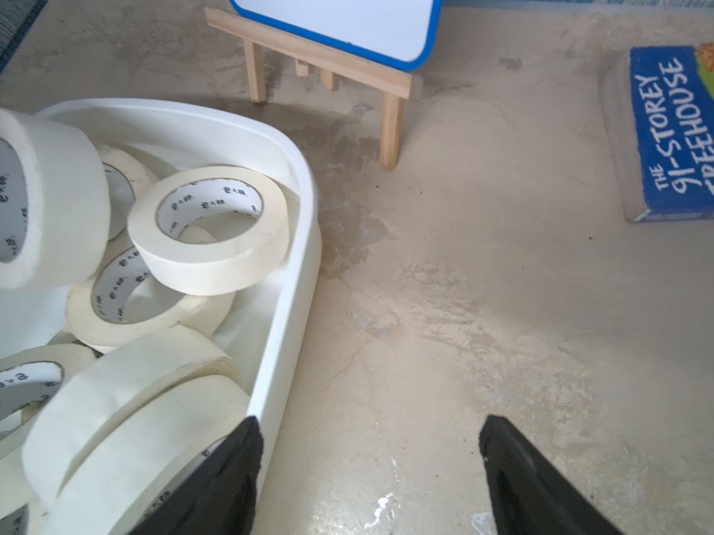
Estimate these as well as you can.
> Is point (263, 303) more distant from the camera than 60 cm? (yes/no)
No.
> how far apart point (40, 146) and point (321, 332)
The vector from point (40, 146) to point (321, 332) has a length of 23.0 cm.
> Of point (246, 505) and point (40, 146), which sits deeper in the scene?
In terms of distance to the camera, between point (246, 505) and point (40, 146) the larger belongs to point (40, 146).
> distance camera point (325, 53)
Looking through the camera, point (325, 53) is about 24.1 cm away.
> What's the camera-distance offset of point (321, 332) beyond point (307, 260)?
The depth of point (321, 332) exceeds that of point (307, 260) by 6.4 cm.
